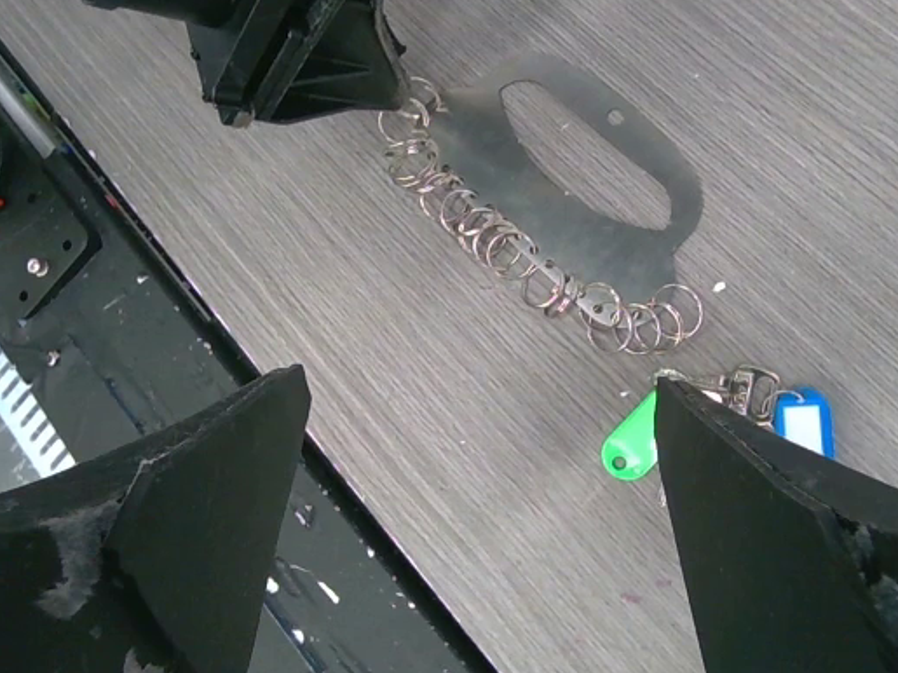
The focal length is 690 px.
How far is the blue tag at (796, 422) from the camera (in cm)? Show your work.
True span: about 2.1 cm
Edge pixels: (775, 422), (830, 422)
Apparent span = 830 - 775 = 55 px
Distance = focal length * true span / apparent span = 690 * 2.1 / 55 = 26.3 cm
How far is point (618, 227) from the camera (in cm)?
30.6
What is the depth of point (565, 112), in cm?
31.7
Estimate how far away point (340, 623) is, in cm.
32.4
